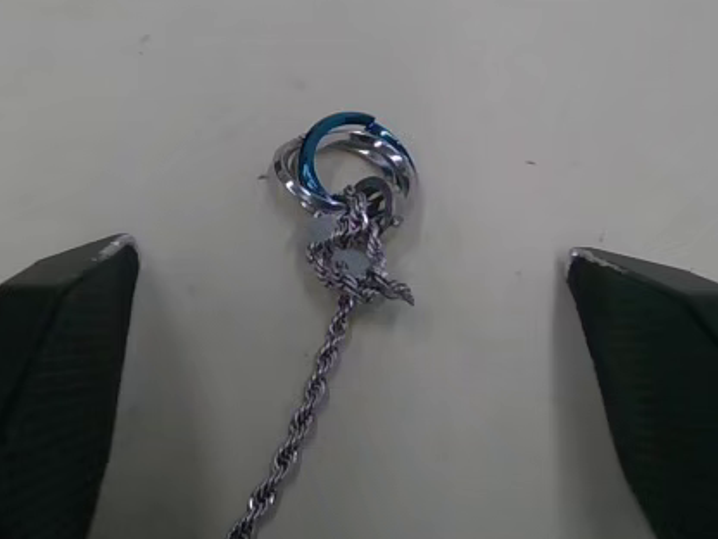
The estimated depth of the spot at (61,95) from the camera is 113 mm.
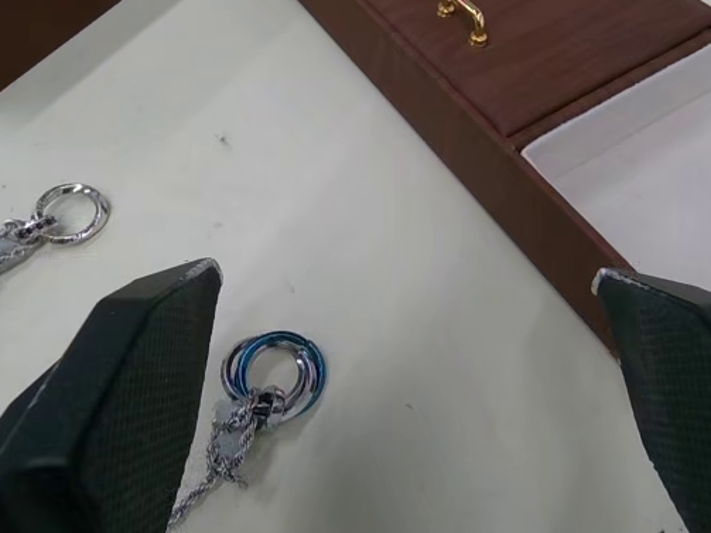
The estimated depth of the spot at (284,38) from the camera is 198 mm.
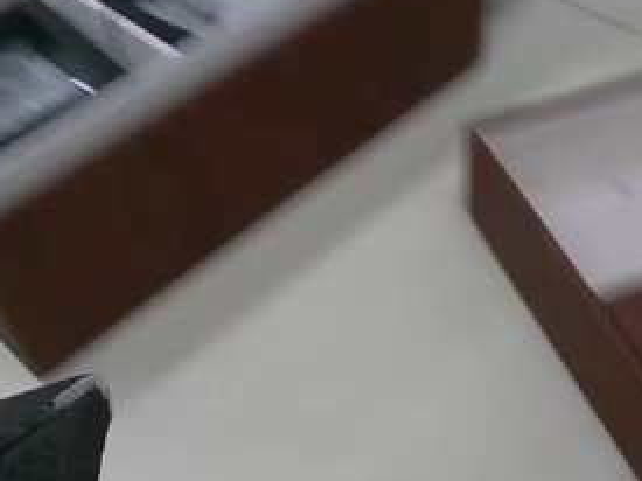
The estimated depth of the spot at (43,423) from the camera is 81 mm.
